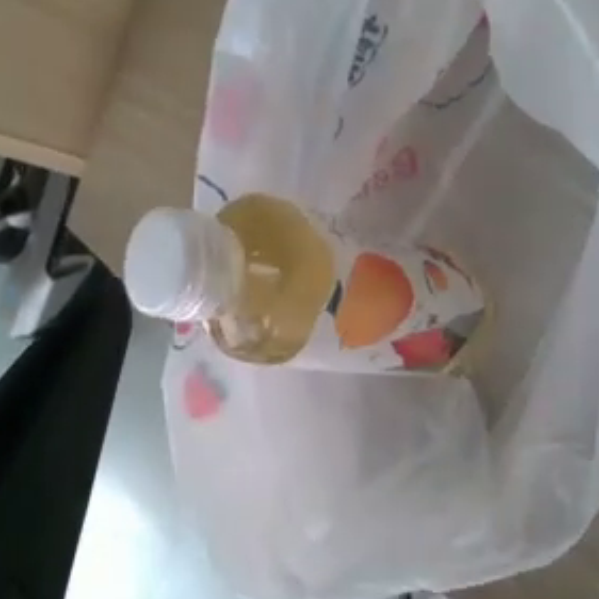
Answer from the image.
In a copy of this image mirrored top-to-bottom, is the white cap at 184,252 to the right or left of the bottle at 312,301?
left

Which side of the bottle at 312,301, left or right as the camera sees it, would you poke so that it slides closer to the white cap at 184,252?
right

